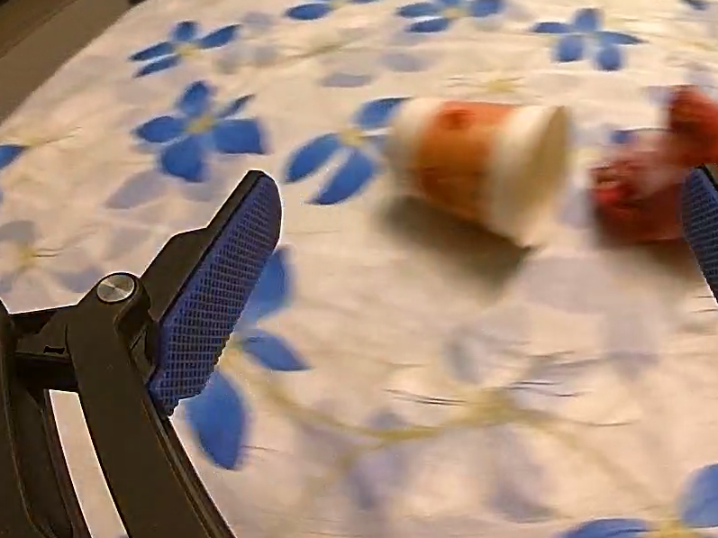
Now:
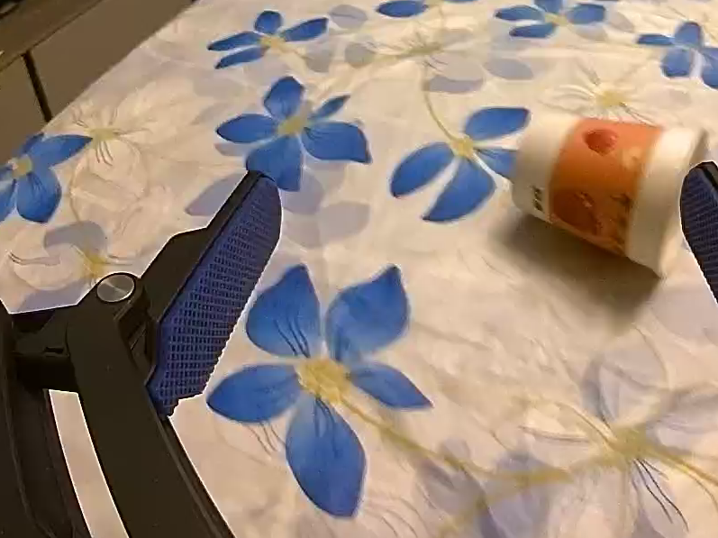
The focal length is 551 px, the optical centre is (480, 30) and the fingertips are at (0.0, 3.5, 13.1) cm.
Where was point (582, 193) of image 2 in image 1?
[444, 170]
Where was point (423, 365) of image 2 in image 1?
[303, 332]
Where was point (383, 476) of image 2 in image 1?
[263, 431]
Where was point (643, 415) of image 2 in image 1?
[507, 379]
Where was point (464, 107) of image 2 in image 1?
[356, 100]
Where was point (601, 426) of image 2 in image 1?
[466, 389]
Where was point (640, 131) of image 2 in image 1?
[496, 109]
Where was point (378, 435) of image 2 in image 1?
[261, 395]
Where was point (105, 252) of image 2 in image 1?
[36, 246]
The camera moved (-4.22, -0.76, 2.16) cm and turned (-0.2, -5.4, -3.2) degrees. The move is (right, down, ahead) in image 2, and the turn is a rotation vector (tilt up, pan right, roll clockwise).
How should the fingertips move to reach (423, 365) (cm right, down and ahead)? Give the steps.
Same point in image 1: (303, 332)
Lens distortion: too large to triangulate
Depth by eye ≈ 19.1 cm
Right of the camera ≈ -2.3 cm
Down from the camera ≈ 13.5 cm
Offset = (right, down, depth) - fingertips = (-2.3, 13.5, 19.1) - (0.0, 3.5, 13.1) = (-2.3, 10.0, 6.0) cm
Between the fingers? no
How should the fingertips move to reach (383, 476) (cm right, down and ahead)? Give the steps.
Same point in image 1: (263, 431)
Lens distortion: too large to triangulate
Depth by eye ≈ 14.4 cm
Right of the camera ≈ -3.4 cm
Down from the camera ≈ 15.8 cm
Offset = (right, down, depth) - fingertips = (-3.4, 15.8, 14.4) - (0.0, 3.5, 13.1) = (-3.4, 12.3, 1.3) cm
Between the fingers? no
